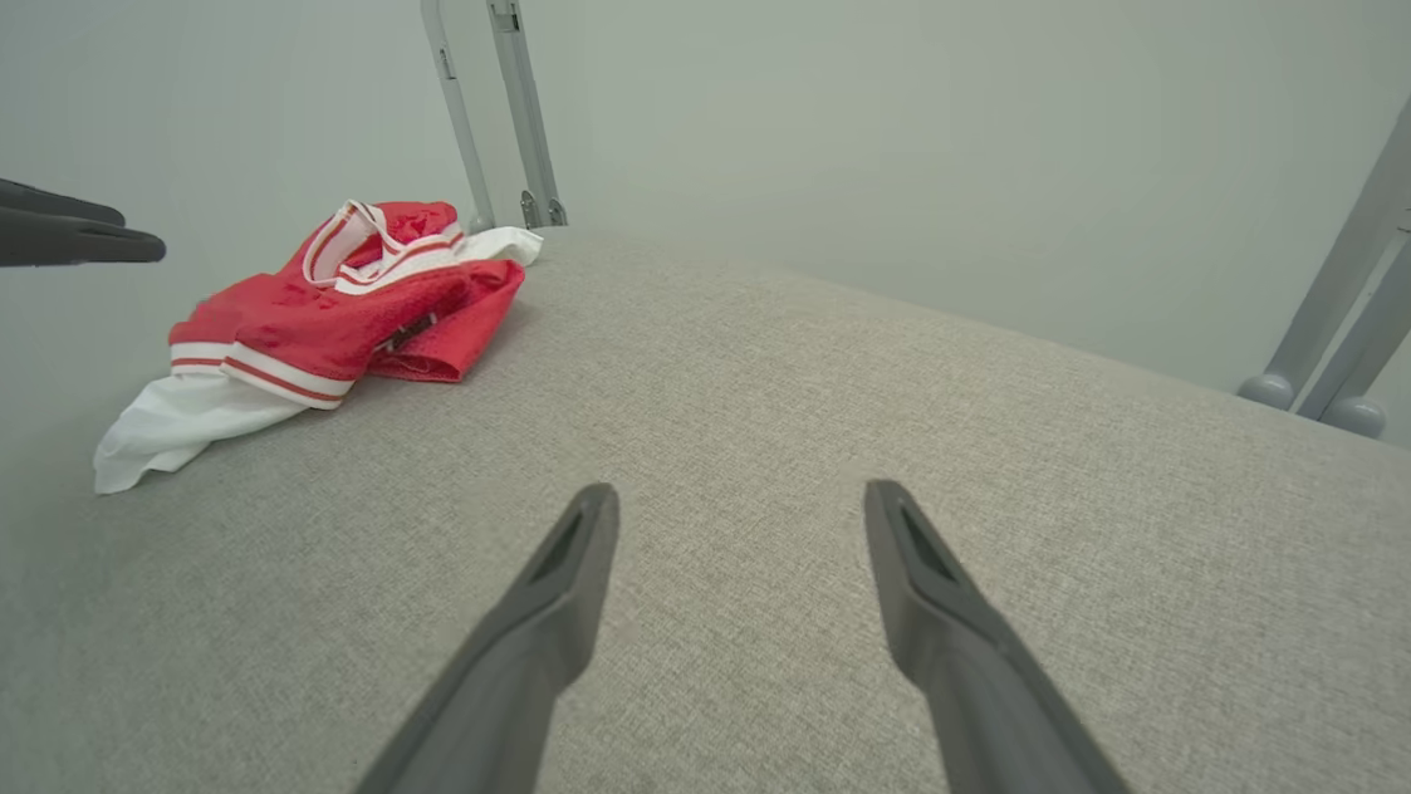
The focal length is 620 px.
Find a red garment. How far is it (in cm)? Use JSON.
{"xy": [381, 303], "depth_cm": 30.6}
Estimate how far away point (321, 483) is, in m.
0.277
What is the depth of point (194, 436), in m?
0.297
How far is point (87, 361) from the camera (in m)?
0.599
